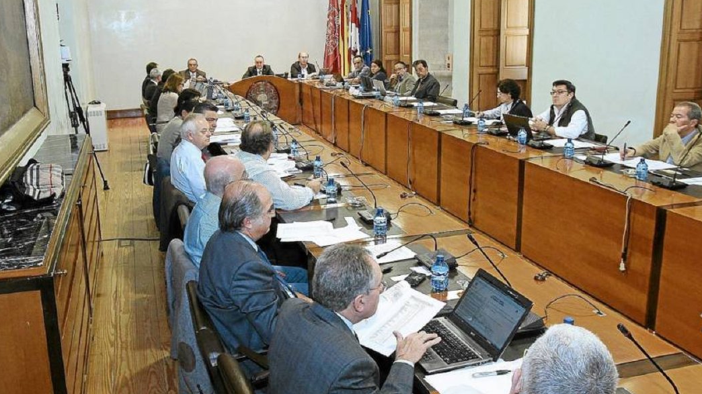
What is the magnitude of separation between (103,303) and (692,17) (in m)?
5.41

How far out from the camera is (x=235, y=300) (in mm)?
2404

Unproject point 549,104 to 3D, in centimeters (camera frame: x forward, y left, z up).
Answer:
(791, -236, 110)

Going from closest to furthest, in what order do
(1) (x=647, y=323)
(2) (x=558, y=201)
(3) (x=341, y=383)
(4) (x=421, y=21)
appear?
(3) (x=341, y=383) < (1) (x=647, y=323) < (2) (x=558, y=201) < (4) (x=421, y=21)

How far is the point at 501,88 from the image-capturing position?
6.32m

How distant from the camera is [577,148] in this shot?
4.76 metres

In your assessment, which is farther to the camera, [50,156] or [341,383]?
[50,156]

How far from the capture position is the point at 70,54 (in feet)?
27.2

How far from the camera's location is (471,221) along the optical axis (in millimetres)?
5170

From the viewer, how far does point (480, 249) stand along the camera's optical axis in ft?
9.28

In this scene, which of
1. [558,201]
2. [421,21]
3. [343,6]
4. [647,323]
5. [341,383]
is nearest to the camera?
[341,383]

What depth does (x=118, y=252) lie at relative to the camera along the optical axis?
5.21 metres

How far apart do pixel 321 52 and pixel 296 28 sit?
690 mm

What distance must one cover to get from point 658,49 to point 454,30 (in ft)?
14.0

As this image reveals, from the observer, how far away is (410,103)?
7406mm

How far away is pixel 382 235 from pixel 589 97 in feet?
16.2

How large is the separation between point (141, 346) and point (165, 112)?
4356 mm

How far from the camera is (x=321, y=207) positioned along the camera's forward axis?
3690 millimetres

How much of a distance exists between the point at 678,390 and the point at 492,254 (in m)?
1.15

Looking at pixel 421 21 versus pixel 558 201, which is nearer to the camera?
pixel 558 201

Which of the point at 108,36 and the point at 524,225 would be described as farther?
the point at 108,36

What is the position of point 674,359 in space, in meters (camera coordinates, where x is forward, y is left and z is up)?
(1.96, -0.96, -0.48)

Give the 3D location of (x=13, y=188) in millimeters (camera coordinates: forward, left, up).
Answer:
(3103, 1542, 40)
